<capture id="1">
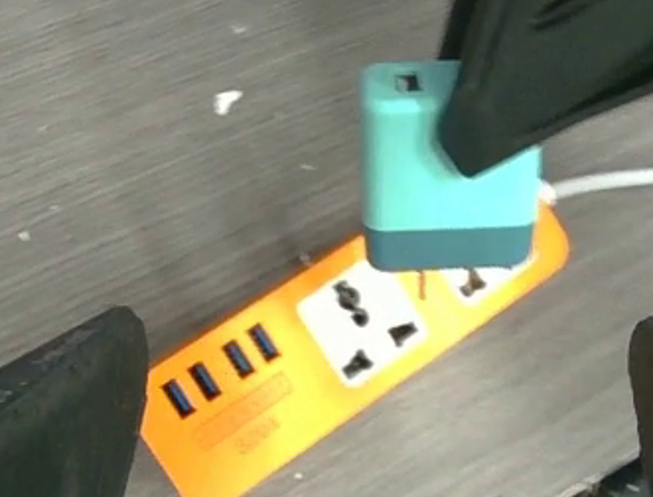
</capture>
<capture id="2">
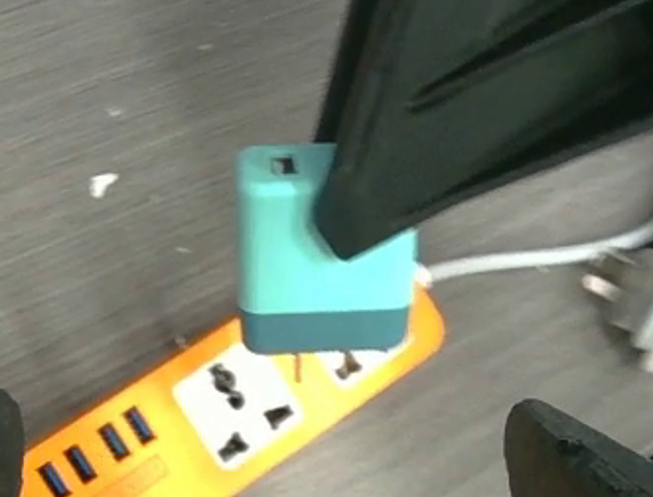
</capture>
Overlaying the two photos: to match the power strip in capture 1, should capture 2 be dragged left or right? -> right
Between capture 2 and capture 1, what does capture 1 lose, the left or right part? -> right
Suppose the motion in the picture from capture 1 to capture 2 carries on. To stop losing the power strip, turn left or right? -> left
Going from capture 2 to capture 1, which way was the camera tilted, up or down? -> down
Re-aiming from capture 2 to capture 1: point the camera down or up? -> down
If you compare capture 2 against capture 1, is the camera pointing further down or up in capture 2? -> up
